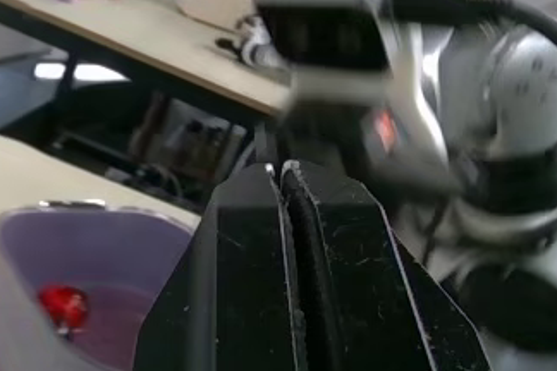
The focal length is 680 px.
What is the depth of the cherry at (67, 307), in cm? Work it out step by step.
Physical span ~ 3.0 cm
Opposite edges: (53, 285), (81, 327)
Span in pixels = sqrt((81 - 53)**2 + (327 - 285)**2) = 50 px
Depth = focal length * physical span / span in pixels = 680 * 3.0 / 50 = 40.8 cm
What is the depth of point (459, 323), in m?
0.07
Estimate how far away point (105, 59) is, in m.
1.22
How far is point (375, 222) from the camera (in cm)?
7.2
